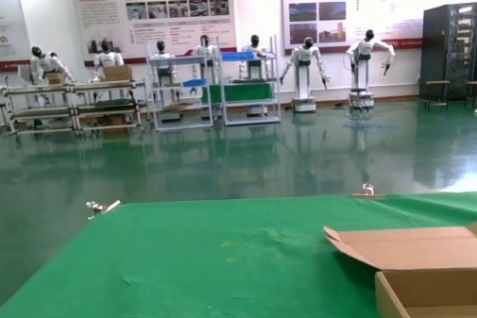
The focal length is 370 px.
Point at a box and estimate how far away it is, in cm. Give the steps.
Pixel: (123, 72)
Endpoints: (104, 74), (131, 72)
Size in pixels = sqrt((131 - 104)^2 + (74 - 72)^2) = 27 px
Real size: about 36.7 cm
Depth = focal length * real size / size in pixels = 370 * 36.7 / 27 = 502.9 cm
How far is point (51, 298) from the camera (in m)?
0.50
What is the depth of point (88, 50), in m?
5.72
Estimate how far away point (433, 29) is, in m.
5.81
